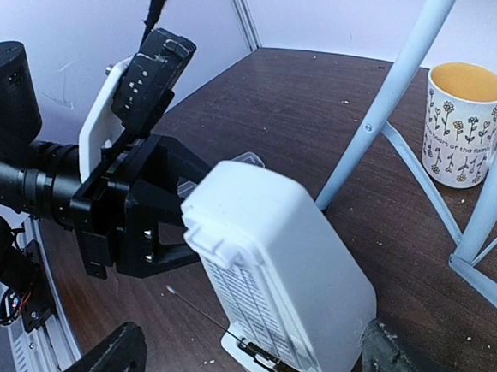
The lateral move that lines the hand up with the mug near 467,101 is 18.9 centimeters right.
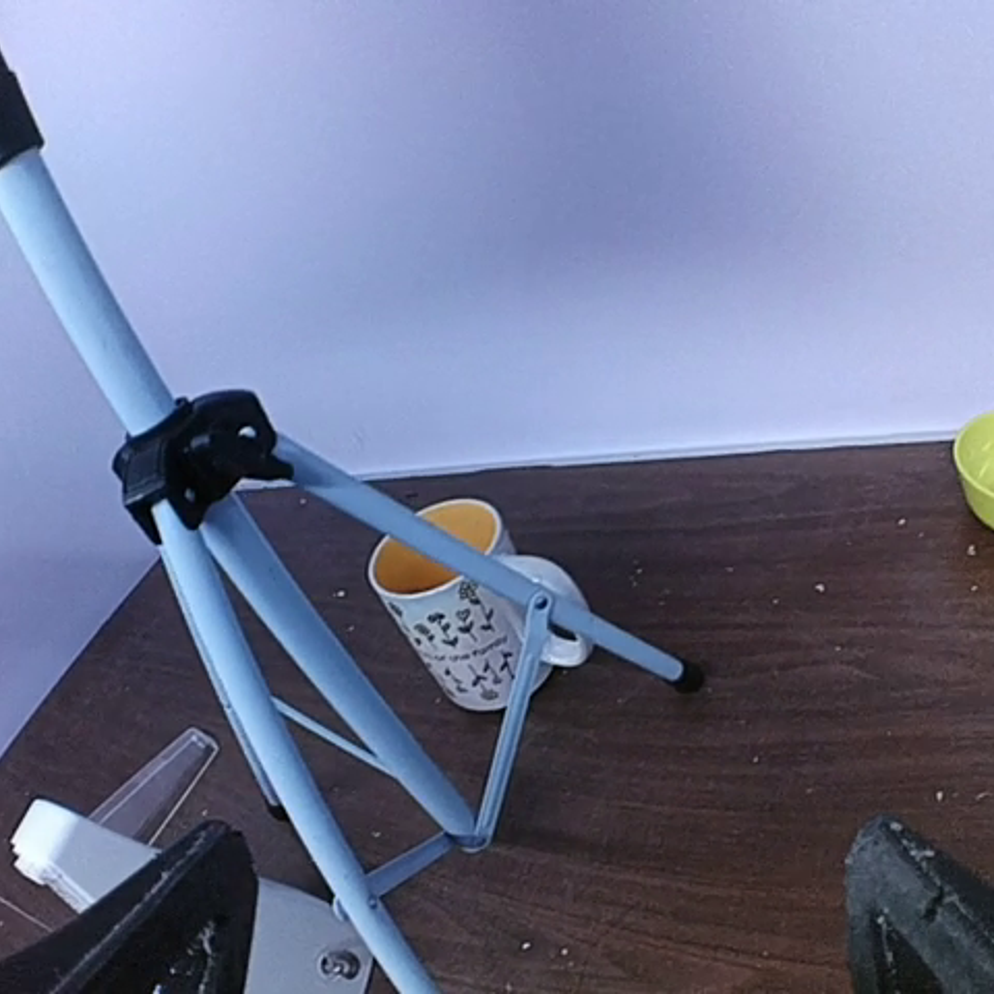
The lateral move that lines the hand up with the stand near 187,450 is 10.9 centimeters left.
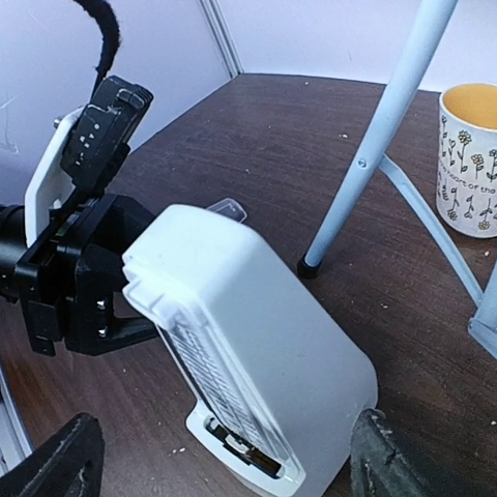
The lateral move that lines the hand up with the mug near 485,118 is 23.9 centimeters right.
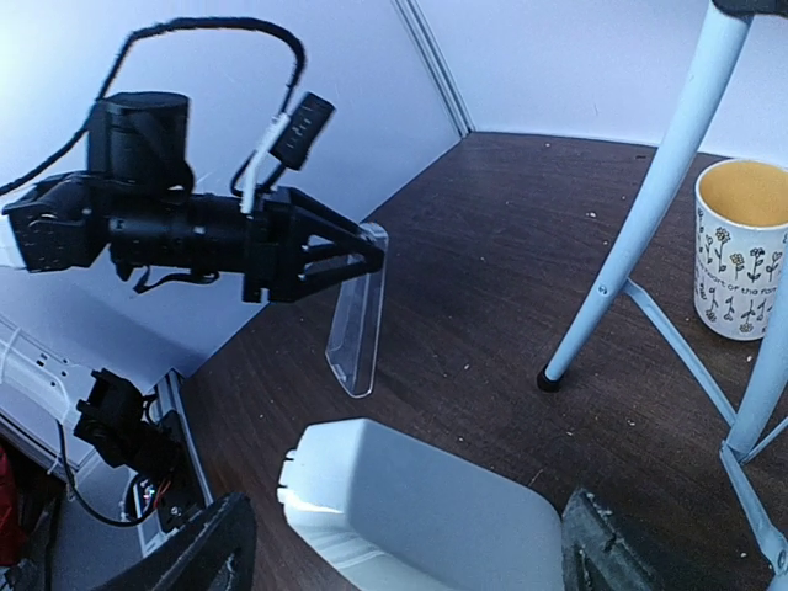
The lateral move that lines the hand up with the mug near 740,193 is 26.1 centimeters right.
